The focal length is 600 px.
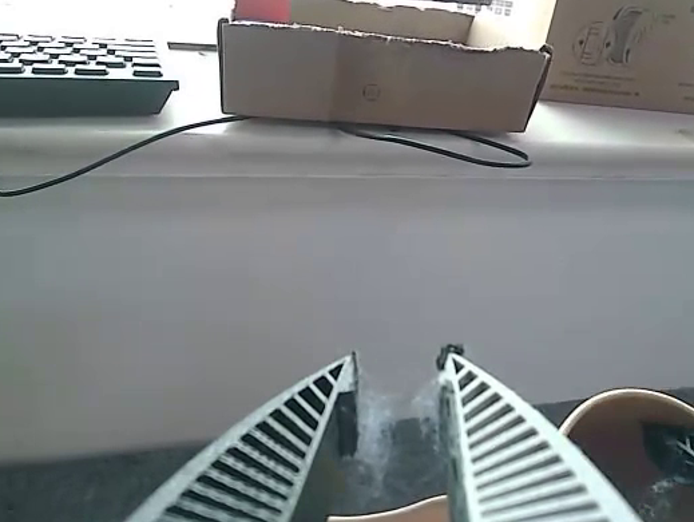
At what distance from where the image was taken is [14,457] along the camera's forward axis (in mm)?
473

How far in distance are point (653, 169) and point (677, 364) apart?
257 mm

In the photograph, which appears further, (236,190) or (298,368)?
(298,368)

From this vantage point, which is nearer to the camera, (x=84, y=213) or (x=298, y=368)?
(x=84, y=213)

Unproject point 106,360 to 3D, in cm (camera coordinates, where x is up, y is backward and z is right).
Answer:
(-7.2, -44.1, -17.2)

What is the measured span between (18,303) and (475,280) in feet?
1.048

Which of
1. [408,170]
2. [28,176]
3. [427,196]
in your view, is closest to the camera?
[28,176]

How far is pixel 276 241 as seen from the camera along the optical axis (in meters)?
0.414

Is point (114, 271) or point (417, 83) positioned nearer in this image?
point (417, 83)

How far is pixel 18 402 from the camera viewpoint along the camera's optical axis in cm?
44.7

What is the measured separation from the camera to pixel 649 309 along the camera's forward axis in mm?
521

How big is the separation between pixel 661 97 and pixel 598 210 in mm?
93

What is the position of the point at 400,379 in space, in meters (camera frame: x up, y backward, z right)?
(-0.100, -0.505, 0.045)

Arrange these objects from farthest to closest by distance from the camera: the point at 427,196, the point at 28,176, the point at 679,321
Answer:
the point at 679,321
the point at 427,196
the point at 28,176

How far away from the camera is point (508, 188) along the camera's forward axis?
0.427 meters

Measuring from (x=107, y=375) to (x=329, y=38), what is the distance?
28.7cm

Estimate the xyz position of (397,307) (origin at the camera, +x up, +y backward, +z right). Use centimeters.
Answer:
(-3.6, -46.4, 3.9)

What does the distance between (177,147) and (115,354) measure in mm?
178

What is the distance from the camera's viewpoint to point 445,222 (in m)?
0.432

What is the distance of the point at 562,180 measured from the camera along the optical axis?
0.432m

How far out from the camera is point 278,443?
0.351 feet

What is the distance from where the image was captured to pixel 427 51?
331 millimetres

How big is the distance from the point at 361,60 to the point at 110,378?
290 millimetres
